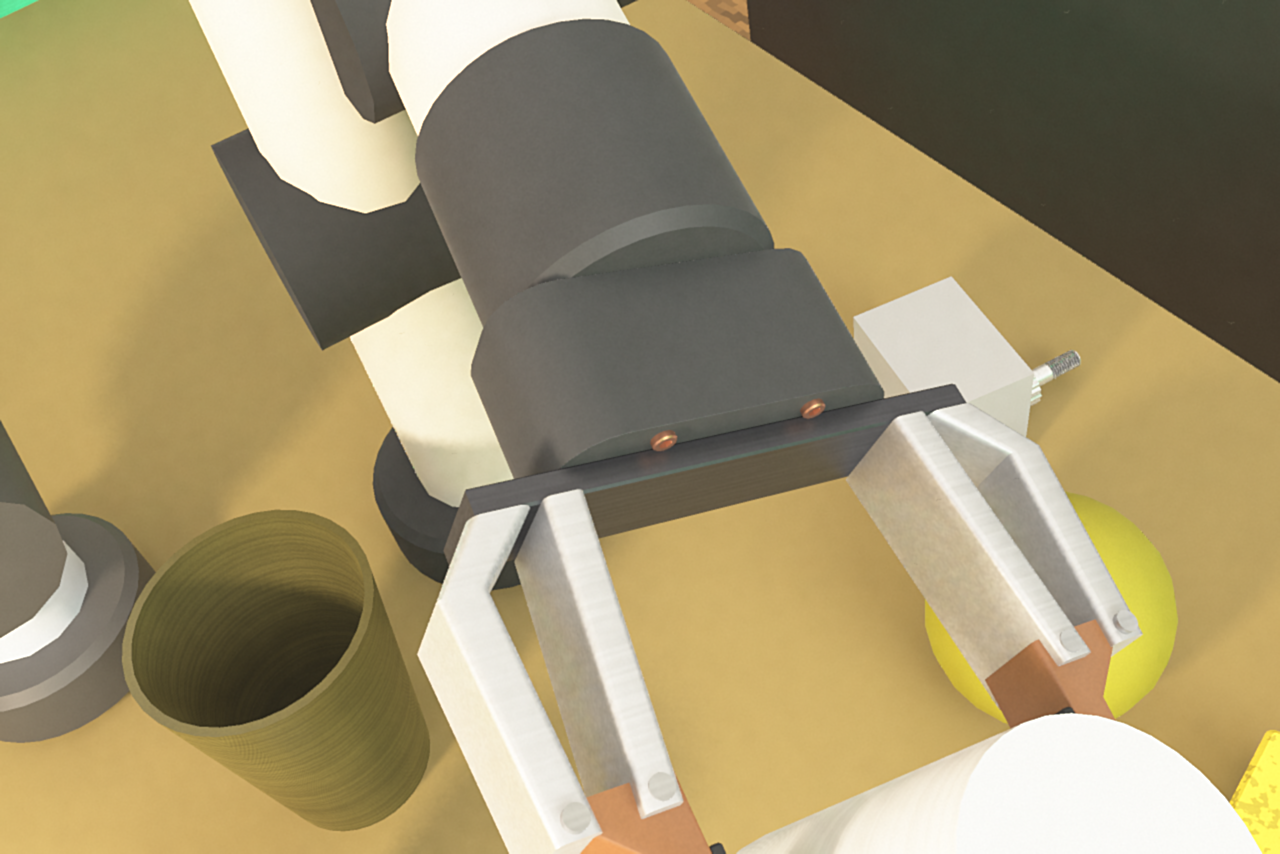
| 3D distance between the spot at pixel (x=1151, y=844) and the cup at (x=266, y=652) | 14 inches. |
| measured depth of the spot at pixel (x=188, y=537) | 23 inches. |
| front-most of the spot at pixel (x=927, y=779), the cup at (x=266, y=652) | The spot at pixel (x=927, y=779). |
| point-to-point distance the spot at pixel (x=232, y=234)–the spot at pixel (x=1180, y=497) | 20 inches. |
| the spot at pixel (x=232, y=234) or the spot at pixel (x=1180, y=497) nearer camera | The spot at pixel (x=1180, y=497). |
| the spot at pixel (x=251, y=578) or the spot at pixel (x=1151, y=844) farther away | The spot at pixel (x=251, y=578). |
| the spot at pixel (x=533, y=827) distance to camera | 8 inches. |
